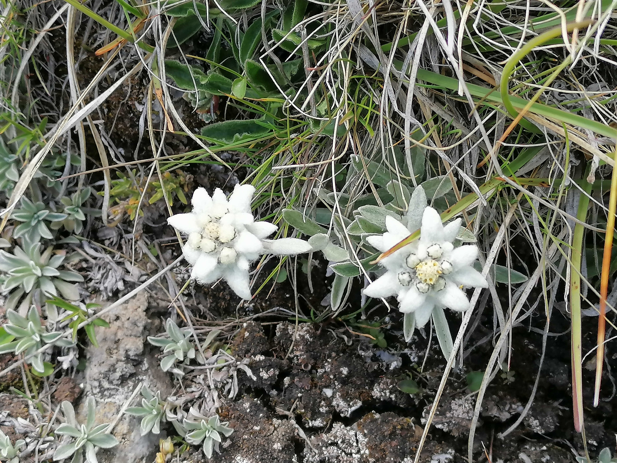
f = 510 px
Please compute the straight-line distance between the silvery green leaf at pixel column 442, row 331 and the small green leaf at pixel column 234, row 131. 0.13 m
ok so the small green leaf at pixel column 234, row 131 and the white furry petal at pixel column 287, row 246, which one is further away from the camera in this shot the small green leaf
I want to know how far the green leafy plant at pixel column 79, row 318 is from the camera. 0.24 m
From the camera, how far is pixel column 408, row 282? 0.18 m
